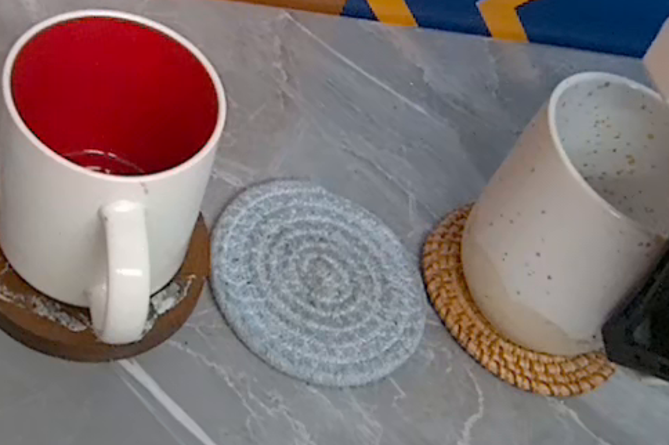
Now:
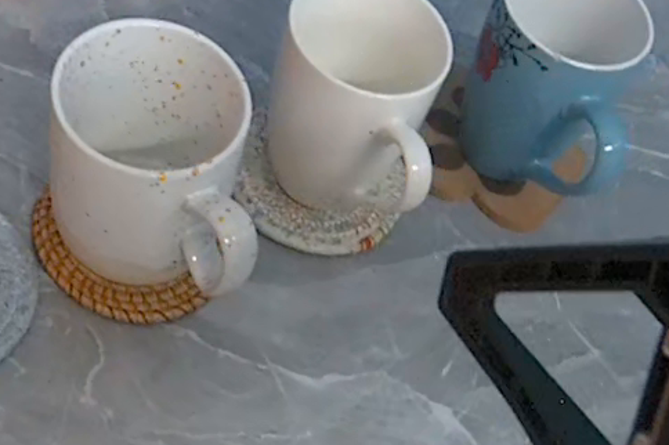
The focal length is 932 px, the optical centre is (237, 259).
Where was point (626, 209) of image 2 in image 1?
out of view
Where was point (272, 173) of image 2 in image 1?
out of view
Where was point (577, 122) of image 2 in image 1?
out of view
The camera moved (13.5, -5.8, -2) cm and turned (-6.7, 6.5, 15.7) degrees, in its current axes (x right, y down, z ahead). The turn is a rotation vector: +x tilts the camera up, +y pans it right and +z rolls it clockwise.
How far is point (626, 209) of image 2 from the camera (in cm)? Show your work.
Same point in image 1: out of view, so can't triangulate
Estimated depth ≈ 56.5 cm
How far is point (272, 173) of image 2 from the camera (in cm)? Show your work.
Same point in image 1: out of view, so can't triangulate
Estimated depth ≈ 51.6 cm
